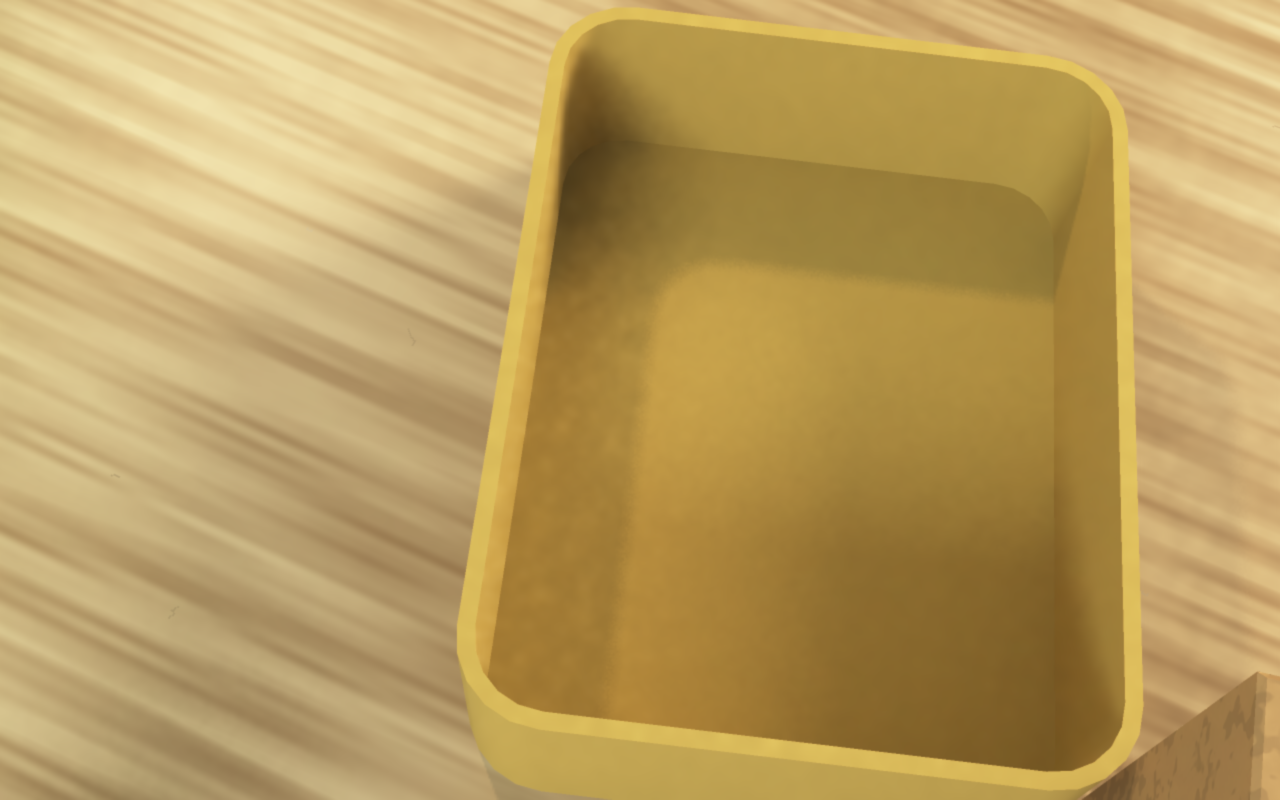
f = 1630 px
Q: Could you work out the distance between the tray located at (811, 426) and the point at (498, 492)? [metres]
A: 0.062 m
Q: Tell which is farther away: the point at (773, 625) or the point at (1149, 789).
A: the point at (773, 625)
Q: dist the point at (663, 240) to the point at (658, 502)? [metres]
A: 0.048 m
Q: What depth does the camera see the tray located at (811, 426) at? [metres]
A: 0.265 m
Q: I want to know how far the point at (498, 492) is from the camera. [metres]
A: 0.225 m
Q: Taking depth into account, what's the distance between the point at (1149, 789) and the point at (773, 625)? [metres]
A: 0.065 m
Q: What distance separates the point at (663, 240) from the camera? [metres]
A: 0.278 m
